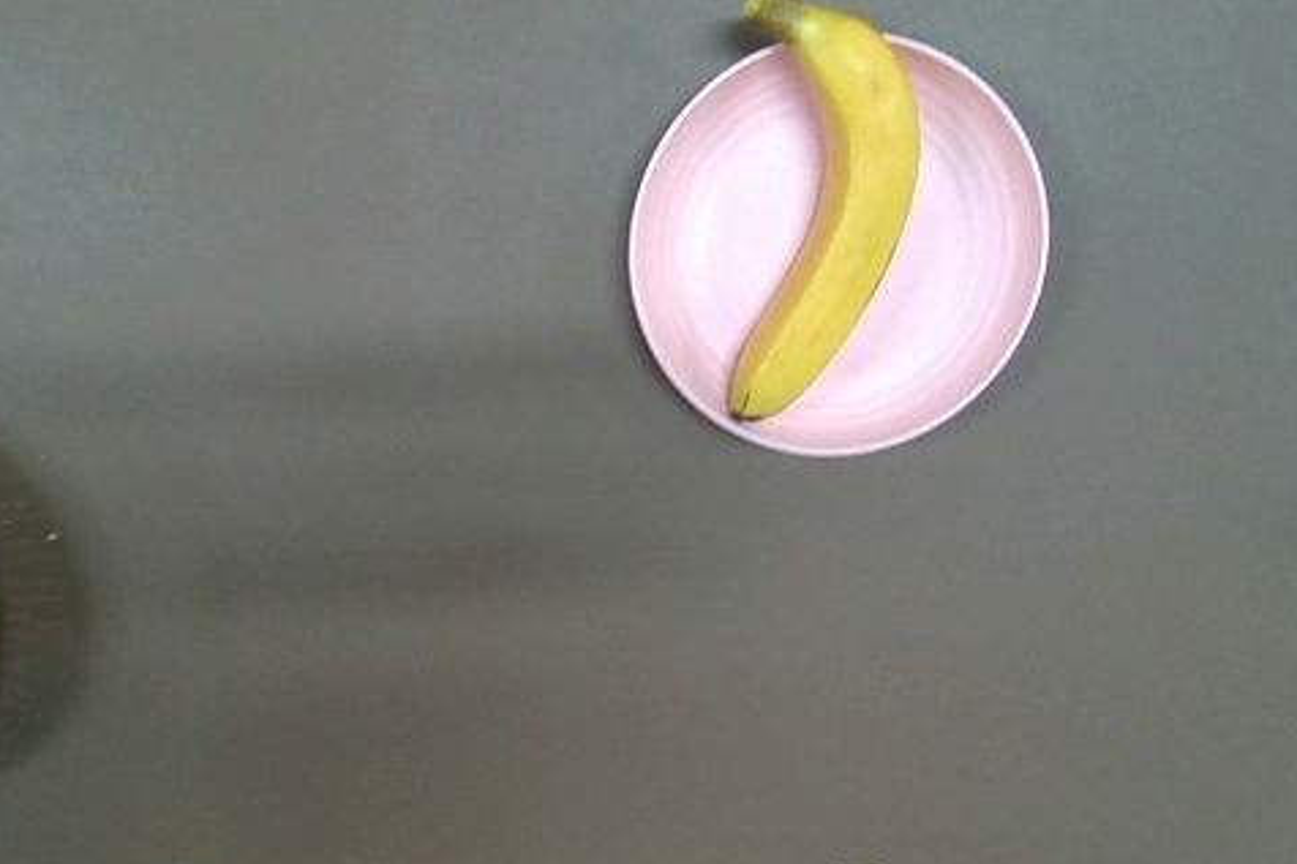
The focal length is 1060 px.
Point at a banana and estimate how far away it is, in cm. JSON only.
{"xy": [854, 74], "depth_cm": 45.9}
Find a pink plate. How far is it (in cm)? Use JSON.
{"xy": [734, 178], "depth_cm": 51.2}
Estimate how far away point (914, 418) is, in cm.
52.9
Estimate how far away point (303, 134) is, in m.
0.528
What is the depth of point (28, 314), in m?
0.562
